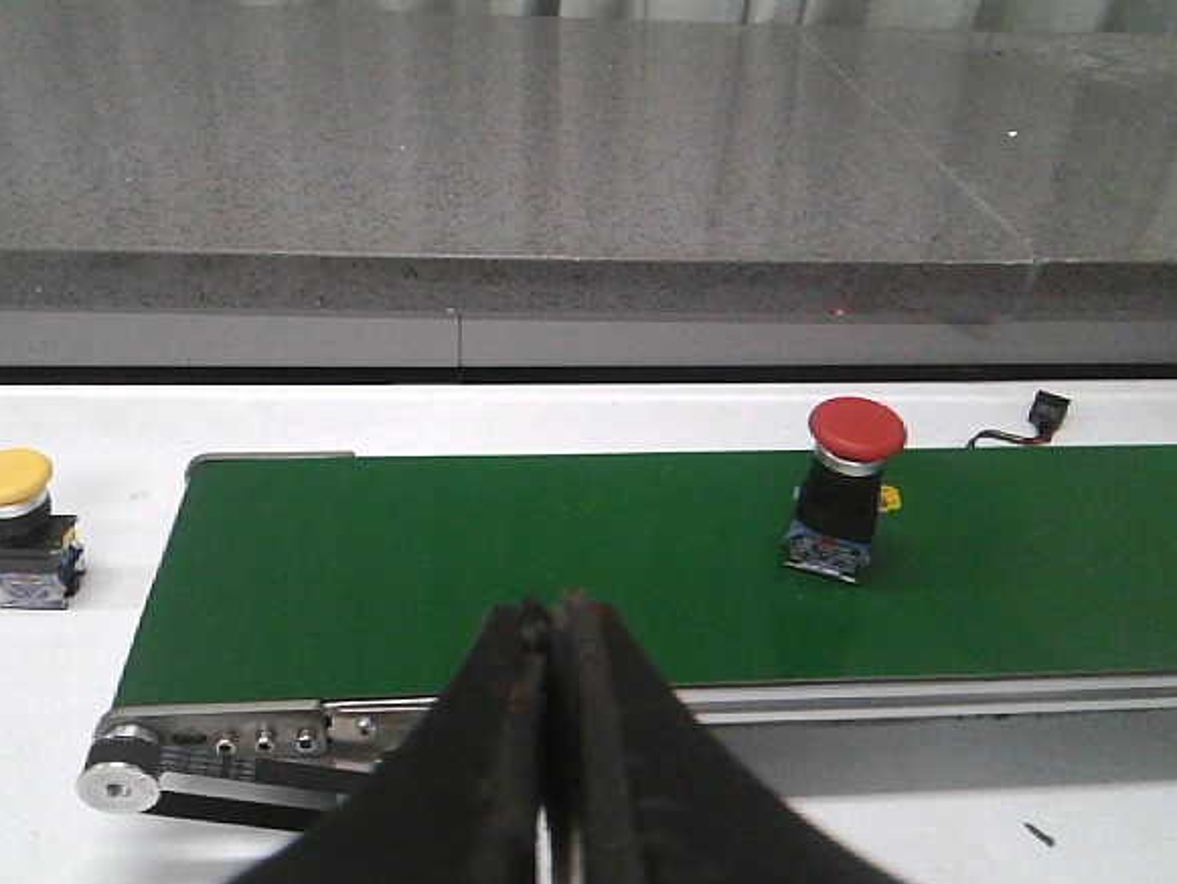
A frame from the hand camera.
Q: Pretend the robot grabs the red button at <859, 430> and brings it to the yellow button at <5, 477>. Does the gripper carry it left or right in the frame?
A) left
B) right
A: A
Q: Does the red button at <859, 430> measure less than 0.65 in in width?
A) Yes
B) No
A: B
